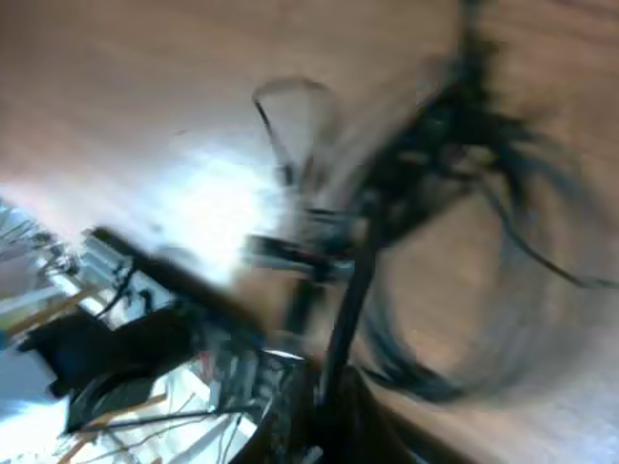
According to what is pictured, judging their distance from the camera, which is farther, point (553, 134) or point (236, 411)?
point (236, 411)

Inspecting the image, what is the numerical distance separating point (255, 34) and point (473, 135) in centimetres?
20.0

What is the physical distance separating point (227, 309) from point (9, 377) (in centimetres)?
19.1

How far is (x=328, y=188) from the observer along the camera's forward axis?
34.4 cm

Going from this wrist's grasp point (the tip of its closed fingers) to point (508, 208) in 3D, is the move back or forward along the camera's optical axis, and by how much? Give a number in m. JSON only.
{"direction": "forward", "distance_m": 0.174}

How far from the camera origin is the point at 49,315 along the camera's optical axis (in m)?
1.90

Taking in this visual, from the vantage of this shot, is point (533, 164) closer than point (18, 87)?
Yes

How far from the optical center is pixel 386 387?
35.5 centimetres

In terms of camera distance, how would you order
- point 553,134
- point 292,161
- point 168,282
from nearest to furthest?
point 553,134, point 292,161, point 168,282

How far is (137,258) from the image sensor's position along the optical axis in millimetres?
512

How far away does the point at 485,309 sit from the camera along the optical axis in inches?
11.50

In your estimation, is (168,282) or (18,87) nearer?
(168,282)

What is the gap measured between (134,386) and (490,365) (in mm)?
289

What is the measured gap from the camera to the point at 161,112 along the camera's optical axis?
43.5 cm

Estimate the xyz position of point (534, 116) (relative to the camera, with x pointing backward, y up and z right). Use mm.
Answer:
(-249, 71, 138)

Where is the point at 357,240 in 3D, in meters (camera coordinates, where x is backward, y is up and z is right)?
(-0.338, -0.007, 0.040)

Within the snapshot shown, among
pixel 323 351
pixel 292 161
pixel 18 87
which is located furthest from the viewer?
pixel 18 87

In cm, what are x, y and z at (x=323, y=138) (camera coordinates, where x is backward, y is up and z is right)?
(-33.6, 7.5, 1.1)

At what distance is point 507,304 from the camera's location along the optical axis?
11.13 inches

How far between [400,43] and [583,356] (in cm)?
24.2

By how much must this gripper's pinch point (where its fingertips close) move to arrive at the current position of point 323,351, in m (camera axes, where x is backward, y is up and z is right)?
(-0.287, -0.074, 0.008)

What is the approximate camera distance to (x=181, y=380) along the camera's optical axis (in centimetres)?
46.4

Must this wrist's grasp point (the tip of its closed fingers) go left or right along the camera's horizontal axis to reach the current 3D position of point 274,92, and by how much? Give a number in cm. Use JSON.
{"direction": "left", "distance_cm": 3.4}

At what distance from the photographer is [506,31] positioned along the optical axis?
247 millimetres

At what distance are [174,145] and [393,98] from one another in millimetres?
242

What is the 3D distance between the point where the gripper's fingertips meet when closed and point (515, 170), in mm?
223

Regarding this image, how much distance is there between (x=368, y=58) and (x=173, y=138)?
0.23 m
